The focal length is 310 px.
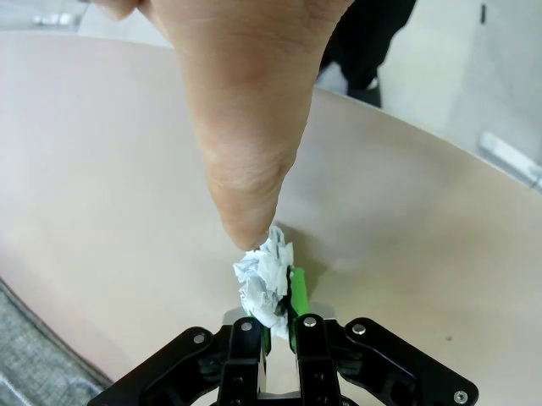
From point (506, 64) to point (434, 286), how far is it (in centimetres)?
113.7

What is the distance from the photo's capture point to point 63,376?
0.211 metres

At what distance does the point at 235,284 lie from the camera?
0.177m

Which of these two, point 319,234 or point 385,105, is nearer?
point 319,234

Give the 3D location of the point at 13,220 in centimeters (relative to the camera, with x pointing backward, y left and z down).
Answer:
(-24.0, 26.1, 1.0)

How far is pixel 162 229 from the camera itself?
7.27 inches

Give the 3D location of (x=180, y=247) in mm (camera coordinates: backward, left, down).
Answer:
(-183, 54, 22)

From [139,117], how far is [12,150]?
0.180 m

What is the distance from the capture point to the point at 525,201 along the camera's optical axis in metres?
0.124

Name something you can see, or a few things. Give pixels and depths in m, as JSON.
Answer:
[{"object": "wad", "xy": [264, 275], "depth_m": 0.129}]

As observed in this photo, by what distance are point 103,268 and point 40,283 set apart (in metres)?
0.111

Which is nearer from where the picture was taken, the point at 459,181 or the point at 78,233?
the point at 459,181

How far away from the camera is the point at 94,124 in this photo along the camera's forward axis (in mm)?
189

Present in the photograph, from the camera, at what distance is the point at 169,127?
0.172 meters

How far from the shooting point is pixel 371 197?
0.148m

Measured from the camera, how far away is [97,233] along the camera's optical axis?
0.202m

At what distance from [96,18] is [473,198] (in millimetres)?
1752

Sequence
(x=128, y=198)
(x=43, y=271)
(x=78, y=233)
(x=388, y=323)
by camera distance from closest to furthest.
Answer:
(x=388, y=323), (x=128, y=198), (x=78, y=233), (x=43, y=271)
